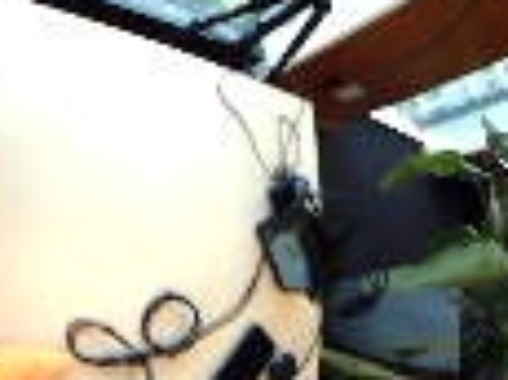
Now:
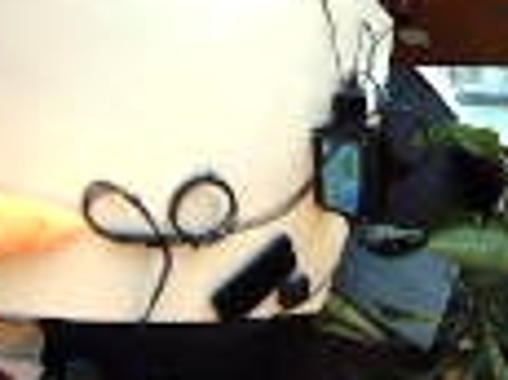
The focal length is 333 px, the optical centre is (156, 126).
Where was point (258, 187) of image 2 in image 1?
[215, 293]
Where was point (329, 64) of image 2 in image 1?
[255, 167]
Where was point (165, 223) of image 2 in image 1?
[140, 342]
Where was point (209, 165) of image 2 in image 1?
[167, 285]
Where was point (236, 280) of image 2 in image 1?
[219, 376]
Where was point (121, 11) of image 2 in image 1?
[66, 180]
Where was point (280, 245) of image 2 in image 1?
[252, 334]
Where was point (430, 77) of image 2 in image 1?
[385, 117]
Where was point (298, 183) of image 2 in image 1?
[248, 280]
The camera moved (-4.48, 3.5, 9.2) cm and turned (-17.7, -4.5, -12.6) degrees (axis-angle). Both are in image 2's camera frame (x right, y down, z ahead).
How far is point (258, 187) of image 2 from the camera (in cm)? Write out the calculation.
Match in image 1: (215, 293)
Lens distortion: too large to triangulate
Estimated depth ≈ 43.8 cm
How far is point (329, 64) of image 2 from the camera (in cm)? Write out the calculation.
Match in image 1: (255, 167)
Lens distortion: too large to triangulate
Estimated depth ≈ 47.5 cm
